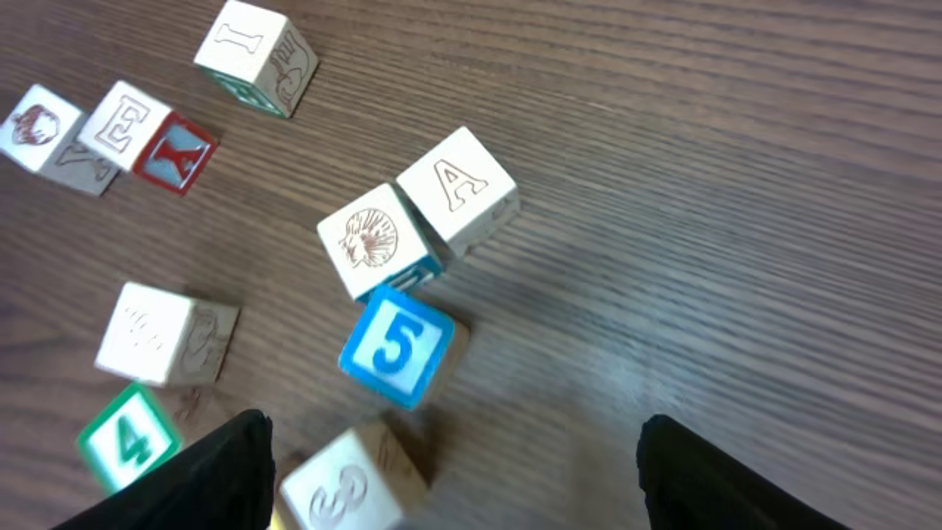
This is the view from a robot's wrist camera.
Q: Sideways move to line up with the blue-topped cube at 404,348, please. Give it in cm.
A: left by 2.0 cm
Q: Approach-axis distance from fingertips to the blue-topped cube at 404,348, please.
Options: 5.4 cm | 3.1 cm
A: 5.4 cm
